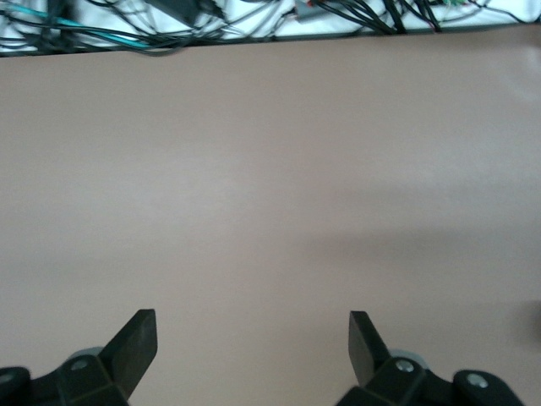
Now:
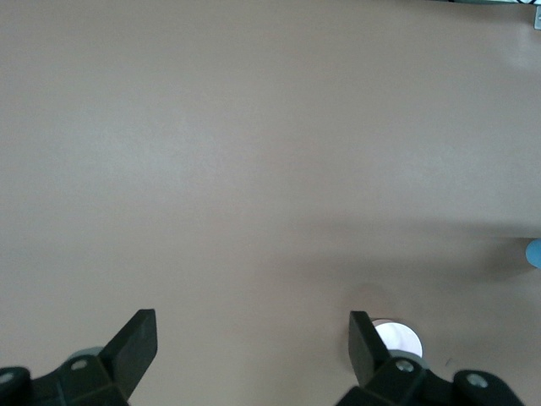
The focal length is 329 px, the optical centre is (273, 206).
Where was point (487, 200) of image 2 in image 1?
[510, 259]
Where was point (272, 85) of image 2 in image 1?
[240, 155]
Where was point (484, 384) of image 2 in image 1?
on the gripper
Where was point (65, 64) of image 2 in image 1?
[18, 158]
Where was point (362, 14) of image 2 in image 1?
[333, 62]
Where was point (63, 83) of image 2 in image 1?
[18, 178]
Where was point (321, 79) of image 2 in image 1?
[294, 140]
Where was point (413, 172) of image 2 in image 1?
[415, 235]
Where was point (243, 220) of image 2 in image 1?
[223, 308]
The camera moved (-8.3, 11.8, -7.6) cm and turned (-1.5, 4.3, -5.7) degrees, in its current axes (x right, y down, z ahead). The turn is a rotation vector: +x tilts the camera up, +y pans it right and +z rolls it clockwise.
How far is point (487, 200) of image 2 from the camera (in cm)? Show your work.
In image 1: (510, 259)
Lens distortion: small
With the camera's turn undone = (510, 259) rotated by (1.5, -4.3, 5.7) degrees = (468, 269)
Parallax in y = 269 - 200 = 69 px
Pixels from centre = 269 - 206 = 63 px
Depth = (focal length * move down - pixels from centre * move ahead) / parallax = (329 * 11.8 - 63 * (-7.6)) / 69 = (3882.2 - (-478.8)) / 69 = 4361 / 69 = 63.2 cm
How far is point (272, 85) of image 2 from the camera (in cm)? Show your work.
In image 1: (240, 155)
Lens distortion: small
With the camera's turn undone = (240, 155) rotated by (1.5, -4.3, 5.7) degrees = (220, 141)
Parallax in y = 141 - 85 = 56 px
Pixels from centre = 141 - 206 = -65 px
Depth = (focal length * move down - pixels from centre * move ahead) / parallax = (329 * 11.8 - (-65) * (-7.6)) / 56 = (3882.2 - 494) / 56 = 3388.2 / 56 = 60.5 cm
